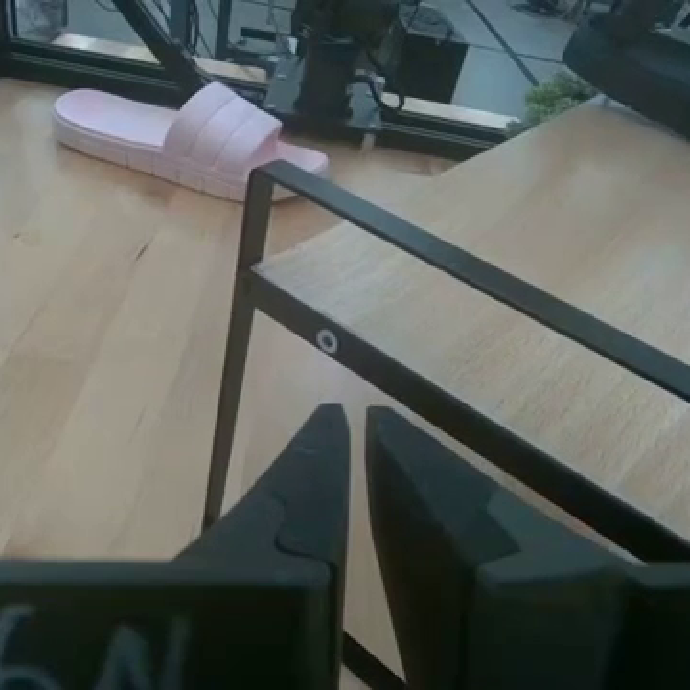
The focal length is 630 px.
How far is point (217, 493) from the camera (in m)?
0.259
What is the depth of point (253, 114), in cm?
55.2
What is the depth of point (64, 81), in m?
0.674
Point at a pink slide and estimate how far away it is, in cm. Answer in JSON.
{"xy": [200, 144], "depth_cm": 51.7}
